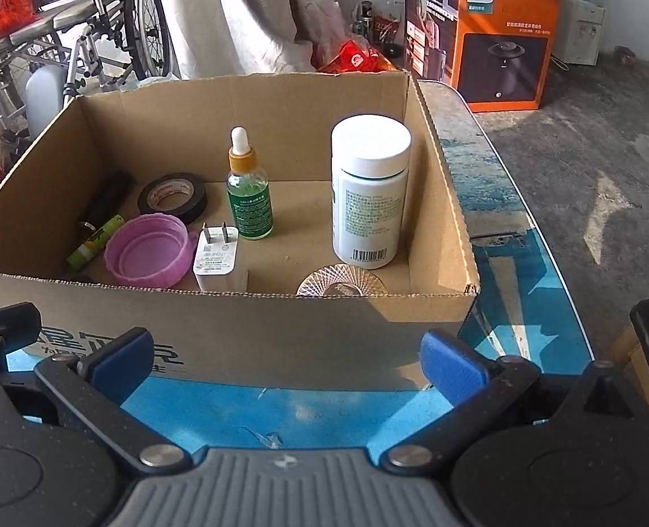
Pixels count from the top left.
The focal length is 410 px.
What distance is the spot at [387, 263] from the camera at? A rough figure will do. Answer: 33 centimeters
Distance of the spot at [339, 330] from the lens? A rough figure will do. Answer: 20 centimeters
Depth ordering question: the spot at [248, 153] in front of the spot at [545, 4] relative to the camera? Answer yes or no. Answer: Yes
